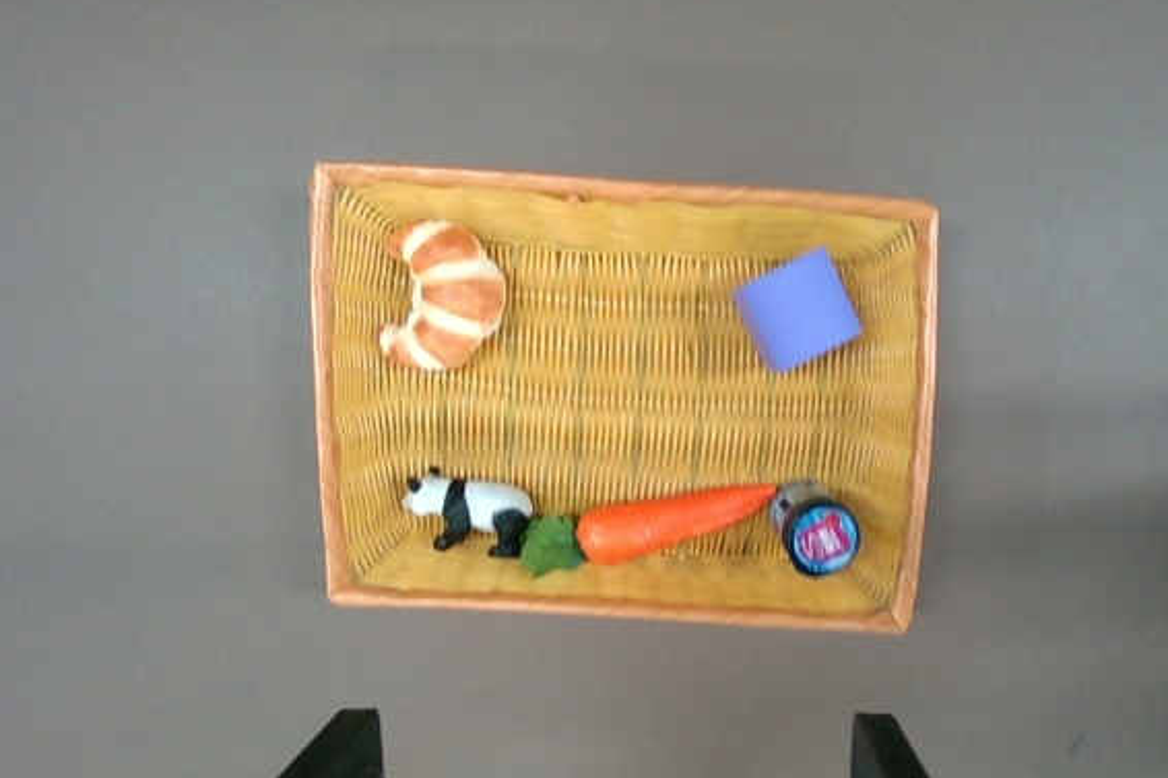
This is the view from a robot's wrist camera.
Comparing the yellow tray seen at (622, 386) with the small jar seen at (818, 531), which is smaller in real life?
The small jar
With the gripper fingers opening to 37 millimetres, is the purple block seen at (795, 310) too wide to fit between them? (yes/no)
Yes
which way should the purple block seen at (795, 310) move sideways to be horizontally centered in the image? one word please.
Left
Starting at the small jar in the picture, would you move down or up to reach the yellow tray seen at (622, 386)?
Up
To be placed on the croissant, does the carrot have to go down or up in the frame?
Up
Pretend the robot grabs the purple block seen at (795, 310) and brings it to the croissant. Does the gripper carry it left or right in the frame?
Left
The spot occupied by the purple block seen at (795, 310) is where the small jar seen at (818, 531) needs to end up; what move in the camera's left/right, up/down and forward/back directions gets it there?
Left by 14 millimetres / up by 140 millimetres / forward by 0 millimetres
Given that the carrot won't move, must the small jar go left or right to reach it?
Left
